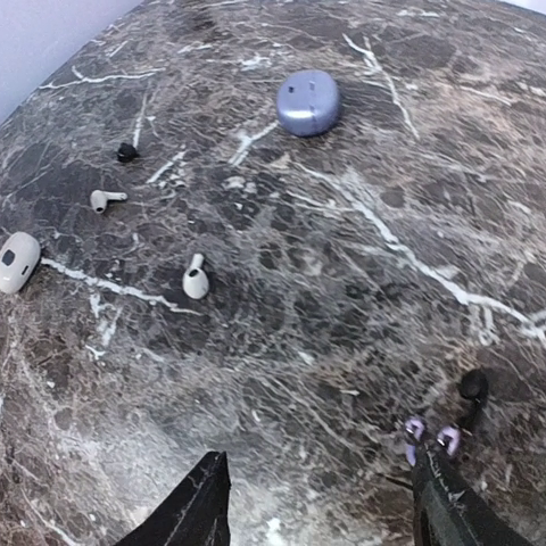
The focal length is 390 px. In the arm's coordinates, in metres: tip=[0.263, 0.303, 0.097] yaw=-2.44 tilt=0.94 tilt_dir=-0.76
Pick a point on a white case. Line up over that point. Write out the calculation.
White case: at (15, 262)
Spot straight below the gripper: (348, 468)
Gap right in the picture ≈ -0.259 m
Gap up in the picture ≈ 0.127 m
Picture right, in the arm's axes = (cos(yaw), sin(yaw)) = (cos(-2.44), sin(-2.44)) = (-0.764, -0.645)
Picture up, in the arm's axes = (-sin(yaw), cos(yaw)) = (0.645, -0.764)
Move = gap right * picture right + gap up * picture up = -0.259 * (-0.764, -0.645) + 0.127 * (0.645, -0.764) = (0.280, 0.070) m
Target = tip + move = (0.263, 0.303) + (0.280, 0.070) = (0.543, 0.373) m
Distance to move = sqrt(0.280^2 + 0.070^2) = 0.289 m
Lined up before moving (within 0.02 m)? 0.289 >= 0.02, so no
